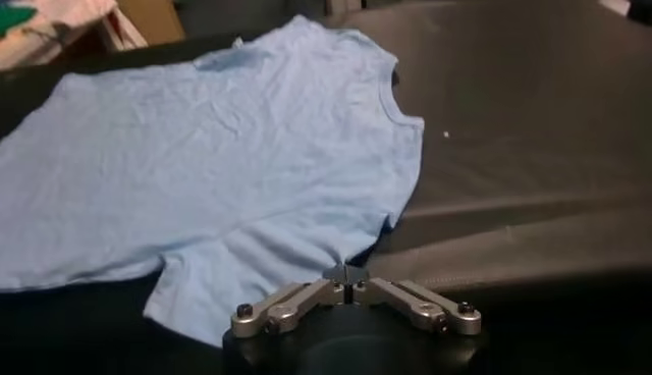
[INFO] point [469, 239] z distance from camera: 26 cm
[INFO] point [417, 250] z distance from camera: 26 cm
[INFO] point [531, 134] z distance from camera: 33 cm
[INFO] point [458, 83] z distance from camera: 40 cm
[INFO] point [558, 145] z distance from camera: 31 cm
